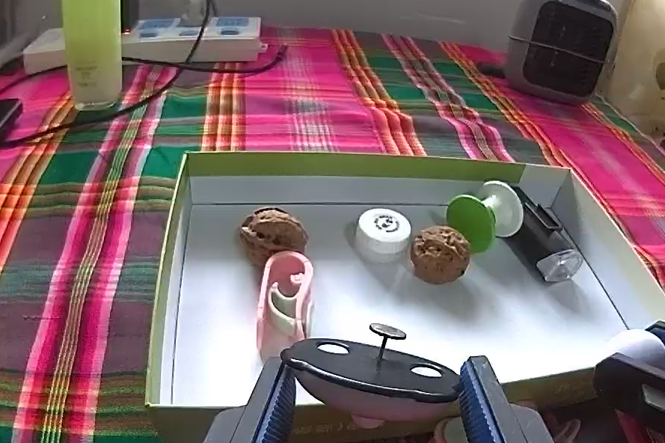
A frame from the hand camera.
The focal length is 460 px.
In terms of width, is the white cap at [382, 230] smaller than 50 millimetres? (Y/N) Y
Taking the green bottle as the fixed target, in which direction, right or left, must the pink clip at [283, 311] travel within the frame? left
With respect to the picture, does the pink clip head down or up to reach the white cap at [382, 230]? up
For reaching the green bottle, does the white cap at [382, 230] go up or down in the picture? up
For the green bottle to end up at the white cap at [382, 230], does it shift right or left? right
